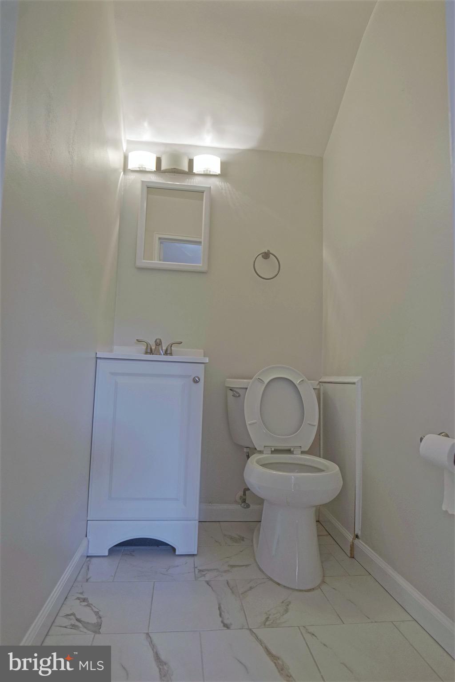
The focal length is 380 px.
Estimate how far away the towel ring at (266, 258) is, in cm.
213.6
